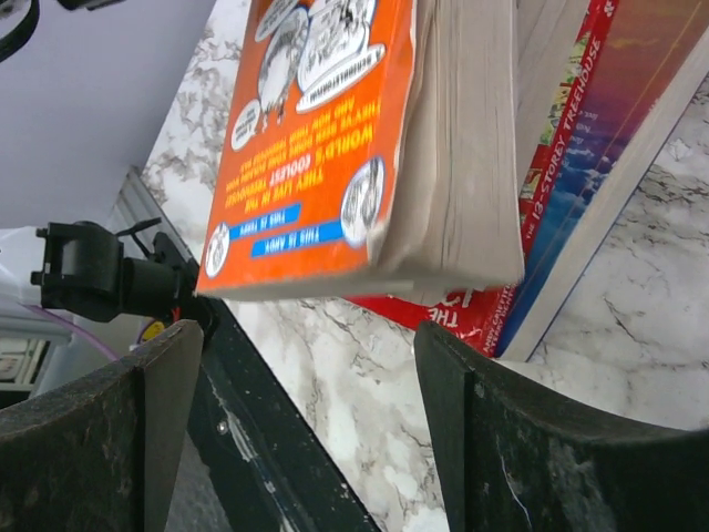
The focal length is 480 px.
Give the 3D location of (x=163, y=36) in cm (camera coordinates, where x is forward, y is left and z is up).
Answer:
(66.1, 27.0, 32.5)

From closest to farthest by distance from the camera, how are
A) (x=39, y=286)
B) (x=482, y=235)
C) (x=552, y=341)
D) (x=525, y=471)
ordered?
(x=525, y=471), (x=482, y=235), (x=552, y=341), (x=39, y=286)

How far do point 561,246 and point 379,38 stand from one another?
5.77 inches

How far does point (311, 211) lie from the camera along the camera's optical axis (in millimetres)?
147

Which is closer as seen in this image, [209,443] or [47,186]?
[209,443]

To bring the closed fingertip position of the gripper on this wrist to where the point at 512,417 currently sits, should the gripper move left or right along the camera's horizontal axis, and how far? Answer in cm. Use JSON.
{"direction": "right", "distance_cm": 4.0}

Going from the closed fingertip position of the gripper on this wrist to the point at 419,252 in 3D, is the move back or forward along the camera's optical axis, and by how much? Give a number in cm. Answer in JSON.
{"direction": "back", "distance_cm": 3.0}

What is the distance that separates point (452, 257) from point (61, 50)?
688 mm

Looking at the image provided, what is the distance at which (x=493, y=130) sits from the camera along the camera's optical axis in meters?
0.144

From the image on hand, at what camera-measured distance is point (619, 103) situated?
0.232 metres

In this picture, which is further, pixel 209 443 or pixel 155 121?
pixel 155 121

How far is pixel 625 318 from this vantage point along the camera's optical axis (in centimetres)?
24.1

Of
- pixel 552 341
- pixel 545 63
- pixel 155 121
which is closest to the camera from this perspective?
pixel 545 63

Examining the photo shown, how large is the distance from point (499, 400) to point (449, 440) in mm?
32

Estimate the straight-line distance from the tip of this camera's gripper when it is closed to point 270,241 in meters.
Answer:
0.034

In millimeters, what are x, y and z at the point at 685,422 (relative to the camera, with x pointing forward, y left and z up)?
(217, -145, -69)

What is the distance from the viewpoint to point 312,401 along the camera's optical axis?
1.221ft

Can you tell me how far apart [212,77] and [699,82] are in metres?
0.525

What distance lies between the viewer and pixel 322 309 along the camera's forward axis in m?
0.385

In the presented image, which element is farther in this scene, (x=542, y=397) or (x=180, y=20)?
(x=180, y=20)

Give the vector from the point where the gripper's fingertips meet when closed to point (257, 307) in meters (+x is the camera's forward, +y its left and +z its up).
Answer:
(0.295, 0.075, -0.019)

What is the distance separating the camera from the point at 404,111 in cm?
12.4

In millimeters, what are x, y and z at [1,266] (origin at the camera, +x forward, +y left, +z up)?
(403, 312, 0)

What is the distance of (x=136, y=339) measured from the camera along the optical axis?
595 millimetres

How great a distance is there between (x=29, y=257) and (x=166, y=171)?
0.258 metres

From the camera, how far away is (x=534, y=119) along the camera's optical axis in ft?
0.777

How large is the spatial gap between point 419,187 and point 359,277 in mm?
28
